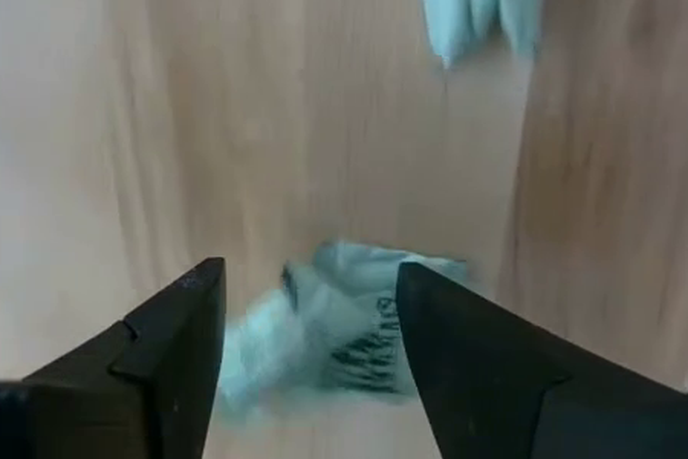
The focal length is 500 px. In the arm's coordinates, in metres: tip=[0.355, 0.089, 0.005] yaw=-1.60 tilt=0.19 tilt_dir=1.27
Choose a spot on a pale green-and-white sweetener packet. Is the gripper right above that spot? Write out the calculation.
Pale green-and-white sweetener packet: pixel (340, 343)
Spot straight below the gripper: (320, 287)
Error right in the image ~ 0.005 m
Error up in the image ~ -0.012 m
Image right, in the arm's axes = (cos(yaw), sin(yaw)) = (cos(-1.60), sin(-1.60)) = (-0.029, -1.000)
Image up, in the arm's axes = (-sin(yaw), cos(yaw)) = (1.000, -0.029)
Move = error right * image right + error up * image up = 0.005 * (-0.029, -1.000) + (-0.012) * (1.000, -0.029) = (-0.012, -0.005) m
Target = tip + move = (0.355, 0.089) + (-0.012, -0.005) = (0.343, 0.084) m
Distance to move = sqrt((-0.012)**2 + (-0.005)**2) = 0.013 m
Lined up (within 0.02 m)? 0.013 < 0.02, so yes
